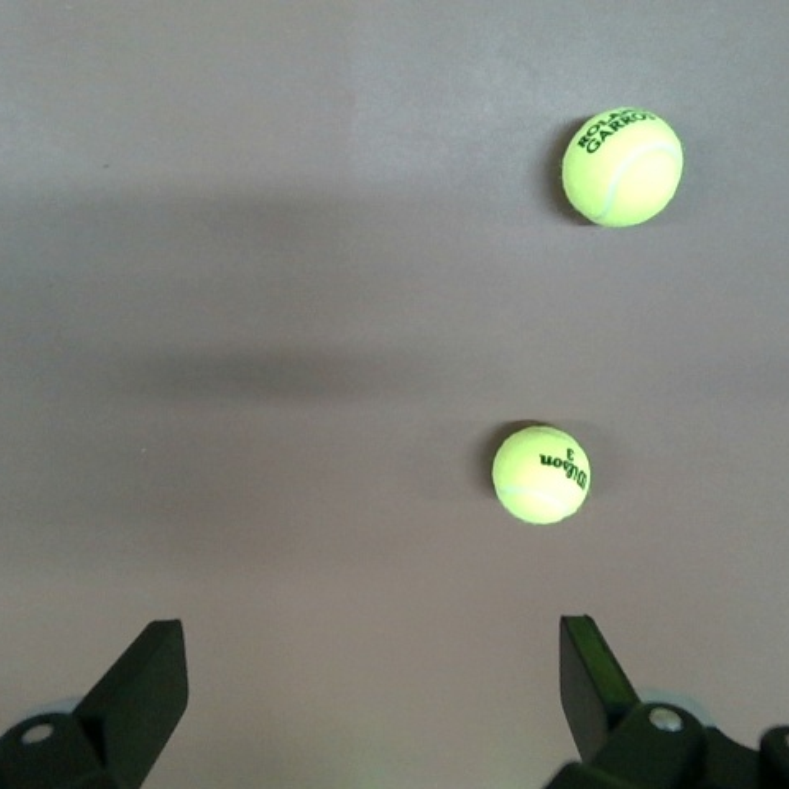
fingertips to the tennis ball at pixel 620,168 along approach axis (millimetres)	211
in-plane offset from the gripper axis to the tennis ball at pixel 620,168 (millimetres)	right by 128 and up by 165
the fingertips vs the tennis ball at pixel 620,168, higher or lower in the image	lower
